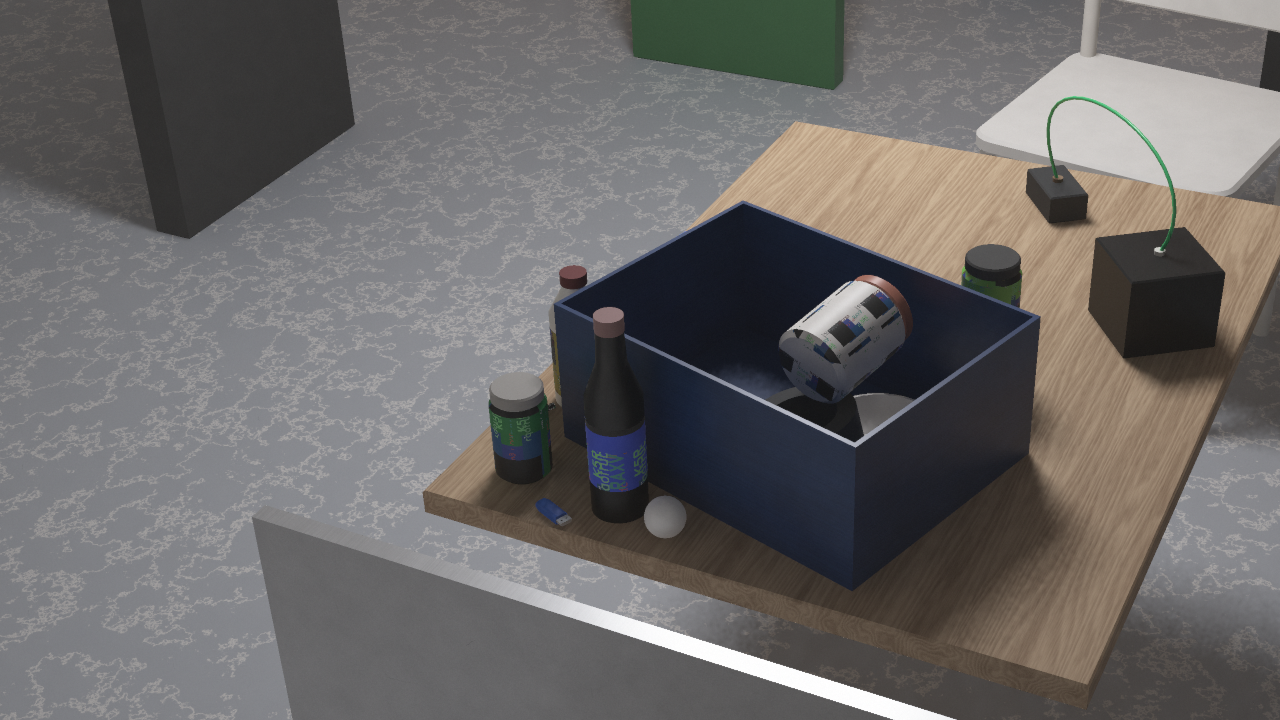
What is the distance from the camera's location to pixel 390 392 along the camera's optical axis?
324.3 centimetres

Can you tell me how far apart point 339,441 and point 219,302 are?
1.903 ft

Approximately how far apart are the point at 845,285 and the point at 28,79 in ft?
10.625

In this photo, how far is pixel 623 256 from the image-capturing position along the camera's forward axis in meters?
3.625

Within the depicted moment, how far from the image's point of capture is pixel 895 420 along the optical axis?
5.526 feet

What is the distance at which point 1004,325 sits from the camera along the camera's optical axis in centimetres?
185.8

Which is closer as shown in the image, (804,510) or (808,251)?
(804,510)

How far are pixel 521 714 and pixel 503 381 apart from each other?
0.395 metres

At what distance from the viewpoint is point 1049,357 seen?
6.796 feet

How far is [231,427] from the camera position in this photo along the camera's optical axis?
3.171 metres

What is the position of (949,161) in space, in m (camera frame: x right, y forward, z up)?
(0.429, 2.501, 0.275)

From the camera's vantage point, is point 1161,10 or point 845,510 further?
point 1161,10

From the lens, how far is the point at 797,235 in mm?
2019

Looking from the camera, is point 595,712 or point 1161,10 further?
point 1161,10

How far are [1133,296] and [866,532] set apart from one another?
506 millimetres

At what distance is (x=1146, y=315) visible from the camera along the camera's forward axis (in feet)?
6.670

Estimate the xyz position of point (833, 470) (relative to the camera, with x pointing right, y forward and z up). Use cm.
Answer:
(18.0, 168.4, -10.3)
